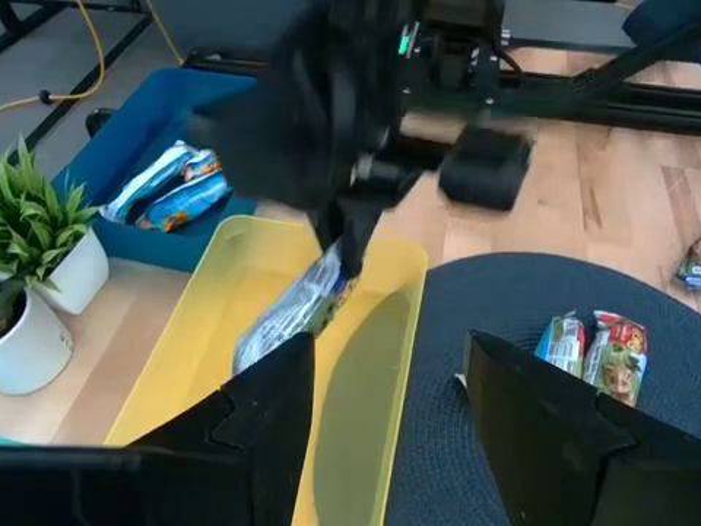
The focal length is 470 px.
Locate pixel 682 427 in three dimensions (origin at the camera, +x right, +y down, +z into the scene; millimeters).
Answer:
(259, 128, 375)

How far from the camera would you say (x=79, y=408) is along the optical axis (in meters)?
0.381

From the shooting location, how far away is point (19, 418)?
1.231 ft

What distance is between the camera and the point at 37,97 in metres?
2.189

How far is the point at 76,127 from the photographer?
2038mm

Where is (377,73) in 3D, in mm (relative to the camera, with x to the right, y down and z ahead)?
(12, -86, 217)

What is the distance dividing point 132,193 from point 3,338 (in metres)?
0.210

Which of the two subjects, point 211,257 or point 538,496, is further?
point 211,257

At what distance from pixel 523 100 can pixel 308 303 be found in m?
0.499

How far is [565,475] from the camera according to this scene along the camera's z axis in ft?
0.212

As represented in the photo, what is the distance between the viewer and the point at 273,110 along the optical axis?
190mm

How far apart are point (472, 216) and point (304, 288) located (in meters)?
0.300

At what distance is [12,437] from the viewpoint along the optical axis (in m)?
0.365

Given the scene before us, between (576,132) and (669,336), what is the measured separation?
0.969ft

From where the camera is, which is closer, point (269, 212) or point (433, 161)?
point (433, 161)

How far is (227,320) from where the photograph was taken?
43.4cm

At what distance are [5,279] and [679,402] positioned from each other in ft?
1.781

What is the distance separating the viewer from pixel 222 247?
42.4 centimetres

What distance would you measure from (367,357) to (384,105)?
0.243 metres

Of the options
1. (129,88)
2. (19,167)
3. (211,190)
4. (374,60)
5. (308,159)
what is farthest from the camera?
(129,88)

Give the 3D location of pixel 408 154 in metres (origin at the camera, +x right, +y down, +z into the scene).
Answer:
(0.028, -0.053, 0.233)

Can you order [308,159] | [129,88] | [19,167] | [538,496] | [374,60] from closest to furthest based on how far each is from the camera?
1. [538,496]
2. [308,159]
3. [374,60]
4. [19,167]
5. [129,88]

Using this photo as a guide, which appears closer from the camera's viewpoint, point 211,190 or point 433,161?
point 433,161
